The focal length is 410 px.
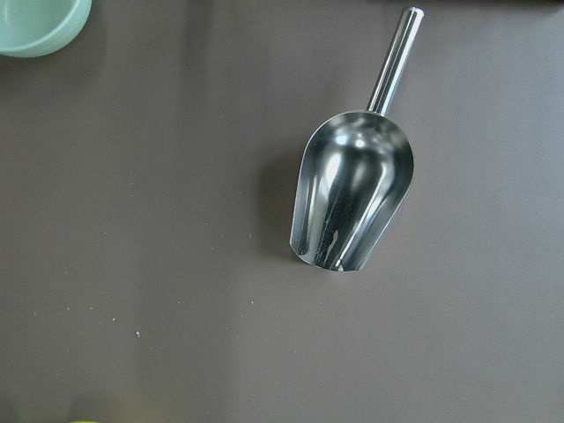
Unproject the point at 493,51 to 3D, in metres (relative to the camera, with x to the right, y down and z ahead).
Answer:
(0.204, -0.154, 0.394)

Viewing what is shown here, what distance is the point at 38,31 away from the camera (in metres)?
0.39

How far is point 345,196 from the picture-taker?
1.208 ft

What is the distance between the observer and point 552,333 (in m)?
0.38

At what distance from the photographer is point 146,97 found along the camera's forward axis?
0.40 metres

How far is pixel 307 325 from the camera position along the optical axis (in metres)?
0.39

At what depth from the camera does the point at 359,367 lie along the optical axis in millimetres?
382

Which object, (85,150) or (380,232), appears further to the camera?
(85,150)

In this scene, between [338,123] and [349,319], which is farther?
[349,319]

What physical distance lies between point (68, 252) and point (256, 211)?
0.18 m

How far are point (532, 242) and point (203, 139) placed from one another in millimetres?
329

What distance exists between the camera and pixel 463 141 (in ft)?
1.28

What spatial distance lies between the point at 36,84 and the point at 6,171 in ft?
0.30

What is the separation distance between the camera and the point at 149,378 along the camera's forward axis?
38.5 centimetres

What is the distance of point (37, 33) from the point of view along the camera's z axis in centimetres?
39.0

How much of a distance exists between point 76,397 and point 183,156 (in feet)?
0.82

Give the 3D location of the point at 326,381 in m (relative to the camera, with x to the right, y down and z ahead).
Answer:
(0.041, 0.160, 0.382)

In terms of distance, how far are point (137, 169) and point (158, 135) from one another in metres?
0.04

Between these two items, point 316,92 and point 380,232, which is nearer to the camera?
point 380,232

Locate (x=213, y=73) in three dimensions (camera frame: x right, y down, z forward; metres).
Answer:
(-0.068, -0.133, 0.398)

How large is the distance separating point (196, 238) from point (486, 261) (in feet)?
0.90
